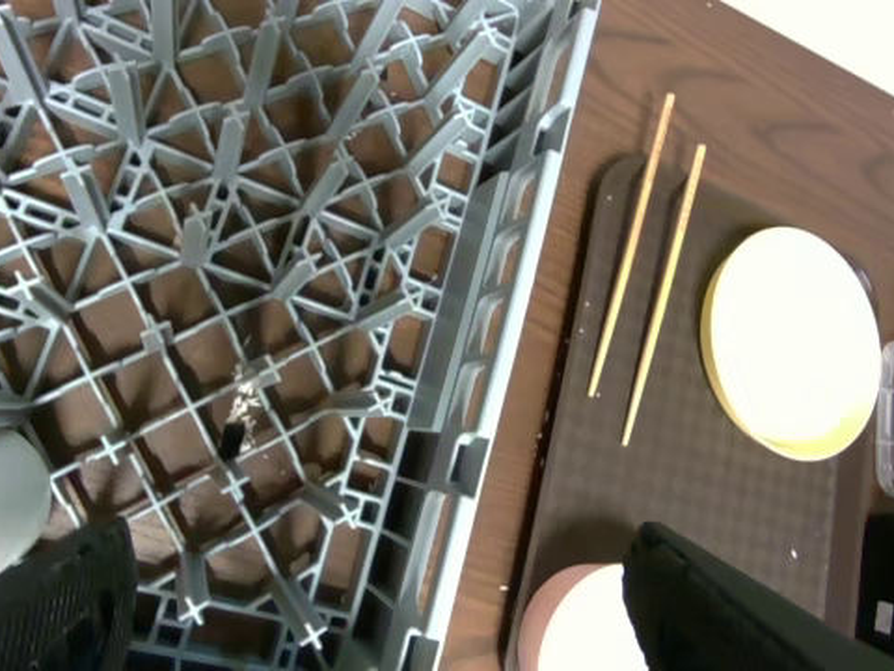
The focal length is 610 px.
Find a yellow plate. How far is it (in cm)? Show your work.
Position in the image: (790, 332)
Opposite edges: (790, 228), (790, 457)
Size in the image = 457 − 228 = 229 px
True size ≈ 18.3 cm
Distance = focal length × true size / size in the image = 610 × 18.3 / 229 = 48.7 cm
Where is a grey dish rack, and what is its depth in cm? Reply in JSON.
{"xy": [164, 215], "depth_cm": 34.1}
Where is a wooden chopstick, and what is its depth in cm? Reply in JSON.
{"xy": [699, 159], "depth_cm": 48.0}
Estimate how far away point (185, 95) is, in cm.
34.6
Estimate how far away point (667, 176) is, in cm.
47.3
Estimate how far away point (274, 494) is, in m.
0.35
